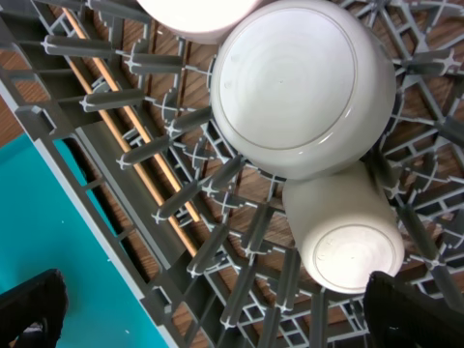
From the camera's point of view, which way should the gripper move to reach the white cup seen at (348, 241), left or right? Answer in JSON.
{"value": "right"}

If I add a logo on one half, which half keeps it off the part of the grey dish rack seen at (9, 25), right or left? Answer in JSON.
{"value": "right"}

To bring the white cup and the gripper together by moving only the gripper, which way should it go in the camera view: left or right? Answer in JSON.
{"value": "right"}

